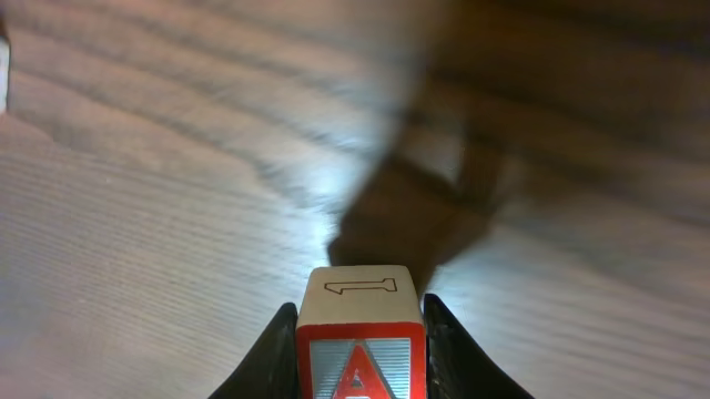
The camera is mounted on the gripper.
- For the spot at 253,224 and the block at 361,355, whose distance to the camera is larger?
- the spot at 253,224
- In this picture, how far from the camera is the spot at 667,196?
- 81 mm
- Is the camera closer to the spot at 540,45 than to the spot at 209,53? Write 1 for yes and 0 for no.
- 1
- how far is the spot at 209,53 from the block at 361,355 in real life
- 85 mm
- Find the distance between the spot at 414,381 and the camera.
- 82 mm
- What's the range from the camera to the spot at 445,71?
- 81 mm
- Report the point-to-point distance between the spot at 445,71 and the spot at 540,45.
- 20 mm
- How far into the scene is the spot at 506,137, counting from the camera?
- 84 mm
